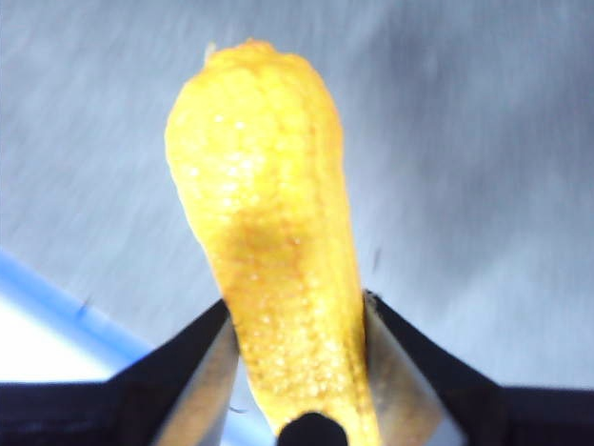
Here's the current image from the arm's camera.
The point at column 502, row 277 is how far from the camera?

~21.0 cm

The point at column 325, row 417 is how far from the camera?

~10.2 cm

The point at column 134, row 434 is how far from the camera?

~7.5 cm

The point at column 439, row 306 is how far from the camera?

~22.0 cm

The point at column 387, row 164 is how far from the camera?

~19.9 cm

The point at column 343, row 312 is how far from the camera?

~12.8 cm

